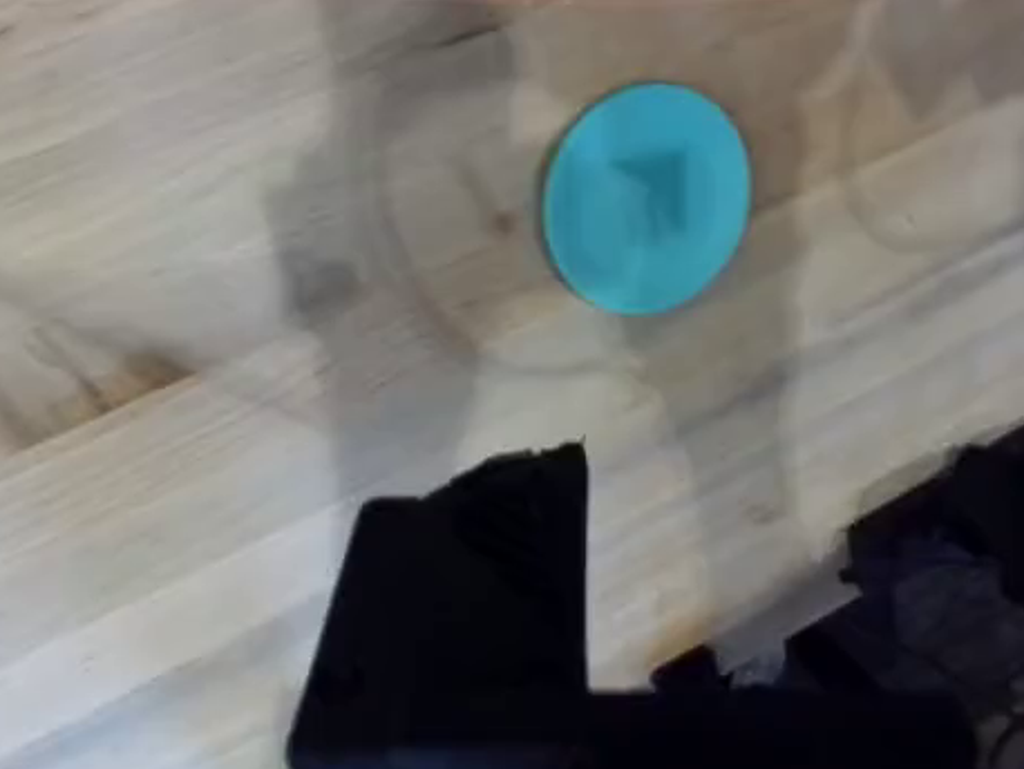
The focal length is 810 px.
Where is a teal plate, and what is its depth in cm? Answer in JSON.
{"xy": [647, 197], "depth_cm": 41.2}
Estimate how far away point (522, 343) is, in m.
0.423
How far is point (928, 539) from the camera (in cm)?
56.3
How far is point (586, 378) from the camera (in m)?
0.446
